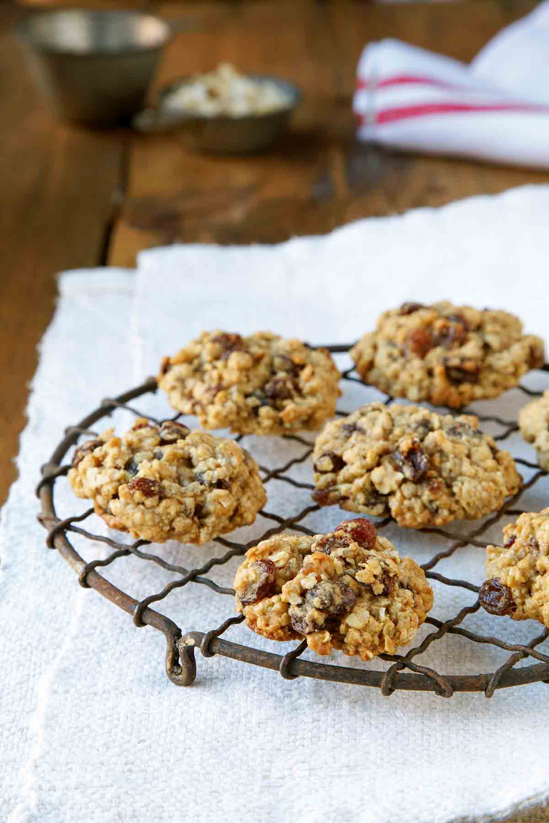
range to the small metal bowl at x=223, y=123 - 74.5 cm
